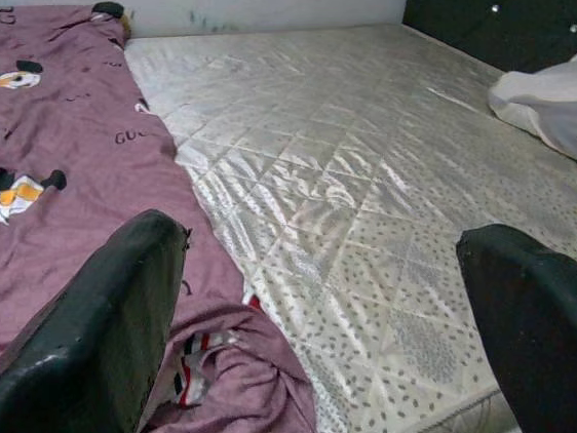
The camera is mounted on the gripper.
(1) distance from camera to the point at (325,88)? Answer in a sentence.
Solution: From where the picture was taken, the point at (325,88) is about 110.3 cm away.
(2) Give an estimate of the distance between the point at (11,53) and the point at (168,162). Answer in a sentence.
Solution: The direct distance between the point at (11,53) and the point at (168,162) works out to 59.4 cm.
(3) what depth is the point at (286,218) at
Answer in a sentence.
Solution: From the look of it, the point at (286,218) is 68.0 cm from the camera.
